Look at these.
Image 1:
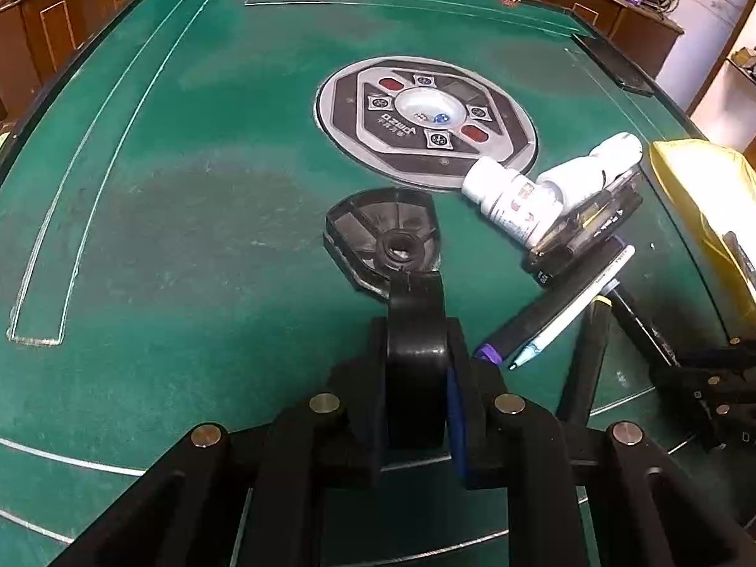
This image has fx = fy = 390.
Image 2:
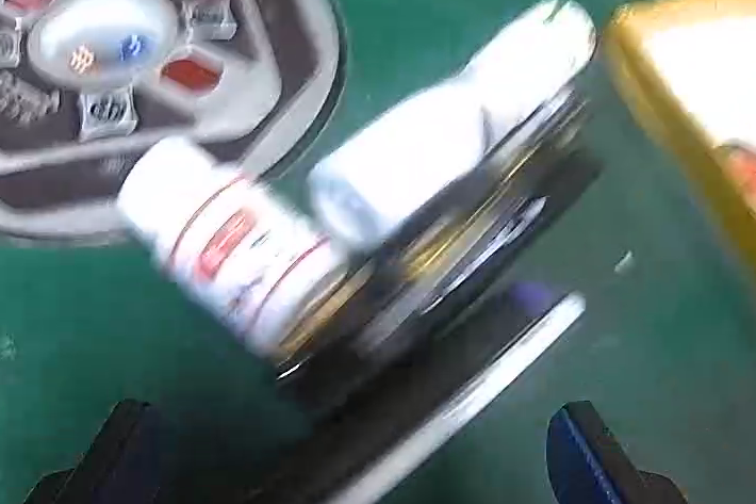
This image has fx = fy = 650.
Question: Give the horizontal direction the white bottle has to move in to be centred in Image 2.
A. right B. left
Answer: A

